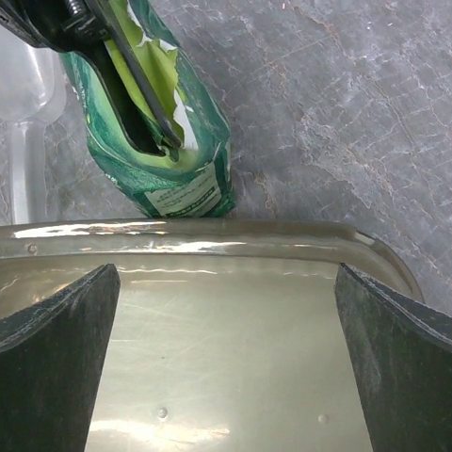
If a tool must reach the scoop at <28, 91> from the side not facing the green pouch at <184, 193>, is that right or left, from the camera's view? left
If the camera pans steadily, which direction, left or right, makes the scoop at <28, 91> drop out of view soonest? right
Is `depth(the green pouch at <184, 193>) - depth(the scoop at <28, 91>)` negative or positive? negative
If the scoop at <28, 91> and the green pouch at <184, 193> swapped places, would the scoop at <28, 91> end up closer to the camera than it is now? yes
